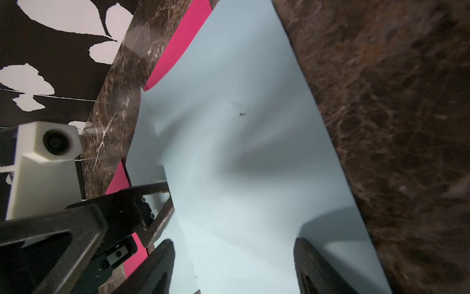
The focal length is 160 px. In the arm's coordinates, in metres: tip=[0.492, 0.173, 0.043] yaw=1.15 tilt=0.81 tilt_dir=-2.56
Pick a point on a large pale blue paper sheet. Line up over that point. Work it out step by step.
Large pale blue paper sheet: pixel (243, 150)
Going straight down, the gripper lands at: (257, 228)
Gap right in the picture: about -0.011 m
Gap up in the picture: about 0.050 m
Picture right, in the arm's axes = (cos(yaw), sin(yaw)) = (cos(1.15), sin(1.15)) = (0.408, 0.913)
Picture up, in the arm's axes = (-sin(yaw), cos(yaw)) = (-0.913, 0.408)
Move = gap right * picture right + gap up * picture up = -0.011 * (0.408, 0.913) + 0.050 * (-0.913, 0.408) = (-0.050, 0.010) m
Goal = tip + move = (0.492, 0.173) + (-0.050, 0.010) = (0.442, 0.183) m
Length of the move = sqrt((-0.050)^2 + 0.010^2) = 0.051 m
Already lined up (within 0.02 m)? 0.051 >= 0.02, so no
